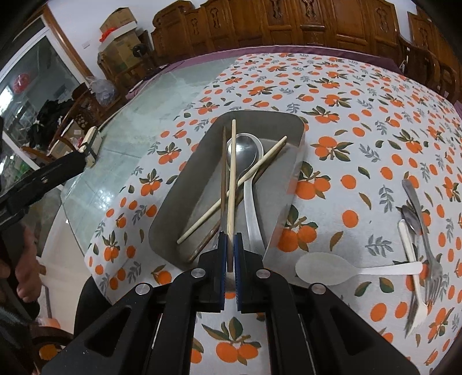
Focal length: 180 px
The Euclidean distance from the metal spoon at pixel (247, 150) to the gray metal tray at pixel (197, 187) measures 8 cm.
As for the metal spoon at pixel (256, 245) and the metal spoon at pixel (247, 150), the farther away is the metal spoon at pixel (247, 150).
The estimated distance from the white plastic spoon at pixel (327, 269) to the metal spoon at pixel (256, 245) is 8 cm.
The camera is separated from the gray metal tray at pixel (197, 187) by 23 cm.
